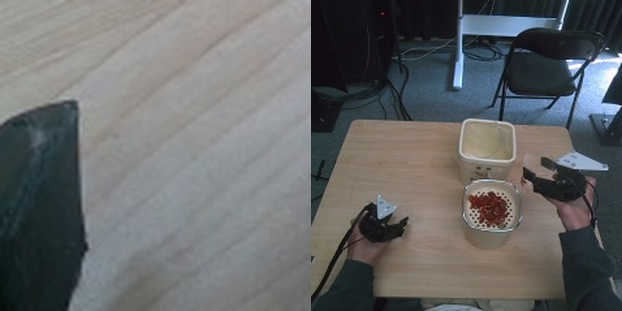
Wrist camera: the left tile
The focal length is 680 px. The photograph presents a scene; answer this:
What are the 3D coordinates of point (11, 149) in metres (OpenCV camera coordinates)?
(-0.018, -0.001, 0.088)

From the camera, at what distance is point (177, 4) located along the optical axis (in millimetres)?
147

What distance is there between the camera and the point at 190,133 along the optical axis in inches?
5.22

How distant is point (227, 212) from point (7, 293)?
5.9 centimetres

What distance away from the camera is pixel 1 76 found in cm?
14.6

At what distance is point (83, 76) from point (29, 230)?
6.9 centimetres

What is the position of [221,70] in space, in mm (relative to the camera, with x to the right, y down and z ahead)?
(14, -17, 138)

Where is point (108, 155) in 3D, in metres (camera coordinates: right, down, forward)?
(-0.009, 0.000, 0.133)

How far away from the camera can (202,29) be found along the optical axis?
0.14m

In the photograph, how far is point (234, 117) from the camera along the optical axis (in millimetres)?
133

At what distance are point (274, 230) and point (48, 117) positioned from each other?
47mm

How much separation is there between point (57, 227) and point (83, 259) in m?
0.03

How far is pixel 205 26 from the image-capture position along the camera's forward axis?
14.4 cm

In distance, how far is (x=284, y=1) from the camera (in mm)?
144

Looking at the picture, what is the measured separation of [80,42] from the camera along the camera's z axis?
14.7 centimetres

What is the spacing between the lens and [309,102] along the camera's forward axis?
13.2 cm
